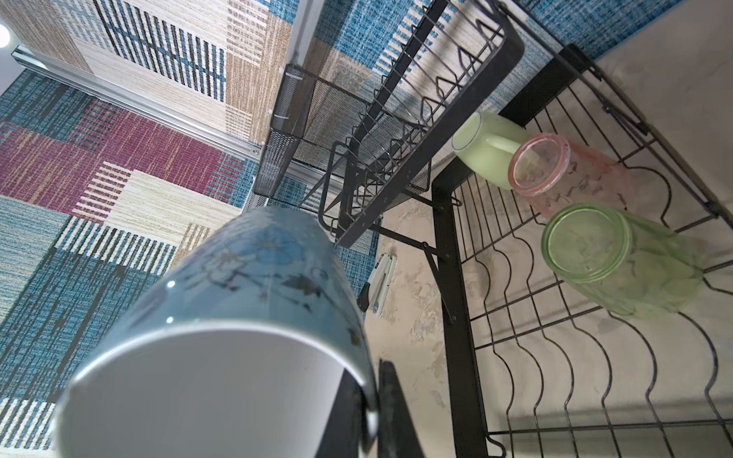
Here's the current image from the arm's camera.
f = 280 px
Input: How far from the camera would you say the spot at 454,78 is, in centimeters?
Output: 50.1 centimeters
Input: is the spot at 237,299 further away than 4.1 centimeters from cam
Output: yep
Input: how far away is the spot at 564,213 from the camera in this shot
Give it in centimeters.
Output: 24.9 centimeters
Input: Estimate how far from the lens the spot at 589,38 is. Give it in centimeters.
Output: 39.3 centimeters
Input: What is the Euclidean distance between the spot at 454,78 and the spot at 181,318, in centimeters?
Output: 54.7 centimeters
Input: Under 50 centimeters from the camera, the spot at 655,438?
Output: yep
